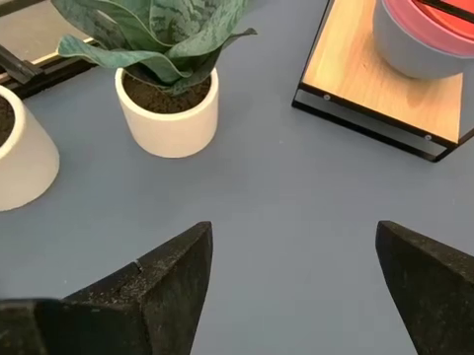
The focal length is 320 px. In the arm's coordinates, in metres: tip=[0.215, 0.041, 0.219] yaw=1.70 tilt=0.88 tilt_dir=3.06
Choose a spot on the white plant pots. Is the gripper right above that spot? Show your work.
White plant pots: at (167, 119)
Spot straight below the gripper: (221, 311)
Error right in the picture ≈ -0.067 m
Error up in the picture ≈ 0.148 m
Picture right, in the arm's axes = (cos(yaw), sin(yaw)) = (cos(1.70), sin(1.70)) = (-0.129, 0.992)
Picture up, in the arm's axes = (-sin(yaw), cos(yaw)) = (-0.992, -0.129)
Move = error right × picture right + error up × picture up = -0.067 × (-0.129, 0.992) + 0.148 × (-0.992, -0.129) = (-0.138, -0.086) m
New position = tip + move = (0.215, 0.041) + (-0.138, -0.086) = (0.077, -0.045) m
Distance to move = √((-0.138)² + (-0.086)²) = 0.163 m
Lined up (within 0.02 m)? 0.163 ≥ 0.02, so no
